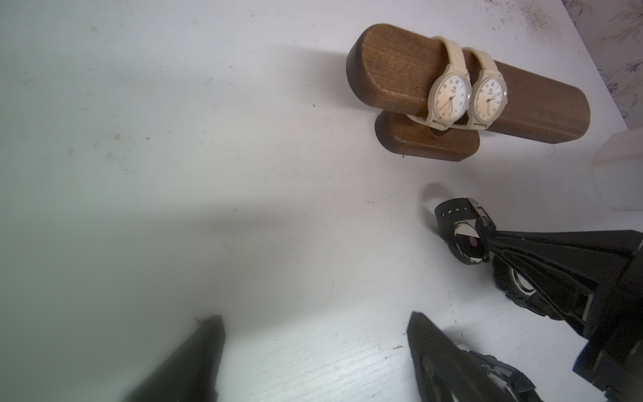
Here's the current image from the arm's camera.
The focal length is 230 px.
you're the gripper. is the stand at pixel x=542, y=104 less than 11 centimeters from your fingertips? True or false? false
